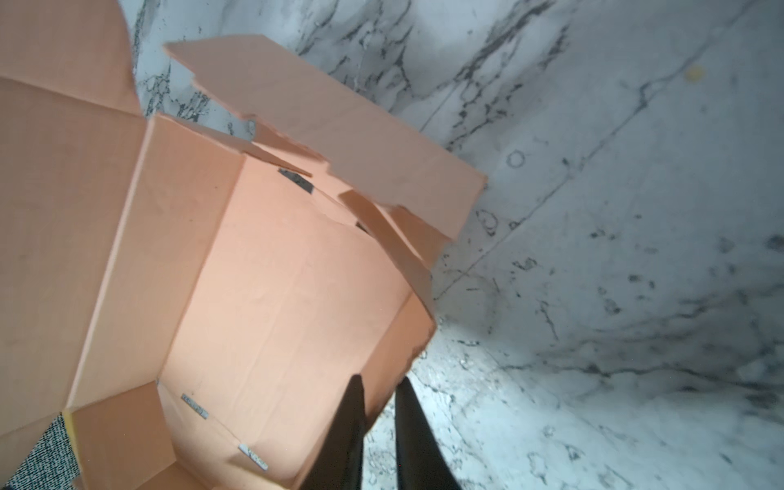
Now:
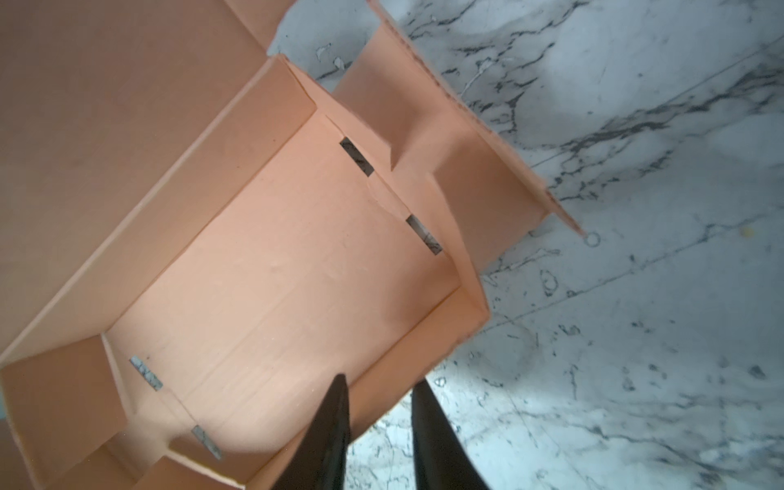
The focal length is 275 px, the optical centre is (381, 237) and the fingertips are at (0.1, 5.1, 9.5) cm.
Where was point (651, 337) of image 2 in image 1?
[619, 243]
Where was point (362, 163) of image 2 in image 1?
[302, 182]
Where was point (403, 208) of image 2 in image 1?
[349, 215]
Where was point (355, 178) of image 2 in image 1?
[299, 199]
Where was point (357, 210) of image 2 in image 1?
[310, 229]
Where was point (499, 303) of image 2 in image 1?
[448, 259]
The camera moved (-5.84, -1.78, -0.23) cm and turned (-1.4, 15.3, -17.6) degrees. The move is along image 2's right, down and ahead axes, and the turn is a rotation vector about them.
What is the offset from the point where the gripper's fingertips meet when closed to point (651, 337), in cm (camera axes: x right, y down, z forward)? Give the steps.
In image 1: (619, 243)
Lens distortion: small
Without the rotation = (619, 243) rotated by (1.4, -15.3, 17.6) degrees = (504, 286)
Disparity in x = 504 - 651 = -147 px
Pixels from centre = 504 - 381 = 123 px
Depth = (focal length × move right - pixels from centre × move ahead) / disparity = (275 × (-5.84) - 123 × (-0.23)) / (-147) = (-1606 - (-28.29)) / (-147) = -1577.71 / (-147) = 10.7 cm
Right of the camera ≈ 10.5 cm
Down from the camera ≈ 3.6 cm
From the fingertips = (right, down, depth) - fingertips = (10.5, 3.6, 10.7) - (0.1, 5.1, 9.5) = (10.4, -1.5, 1.2) cm
Between the fingers? no
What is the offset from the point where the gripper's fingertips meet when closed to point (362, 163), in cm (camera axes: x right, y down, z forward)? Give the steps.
In image 1: (302, 182)
Lens distortion: small
Without the rotation = (302, 182) rotated by (1.4, -15.3, 17.6) degrees = (239, 132)
Disparity in x = 239 - 362 = -123 px
Pixels from centre = 239 - 381 = -142 px
Depth = (focal length × move right - pixels from centre × move ahead) / disparity = (275 × (-5.84) - (-142) × (-0.23)) / (-123) = (-1606 - 32.66) / (-123) = -1638.66 / (-123) = 13.3 cm
Right of the camera ≈ -0.9 cm
Down from the camera ≈ -3.4 cm
From the fingertips = (right, down, depth) - fingertips = (-0.9, -3.4, 13.3) - (0.1, 5.1, 9.5) = (-1.0, -8.5, 3.8) cm
Between the fingers? no
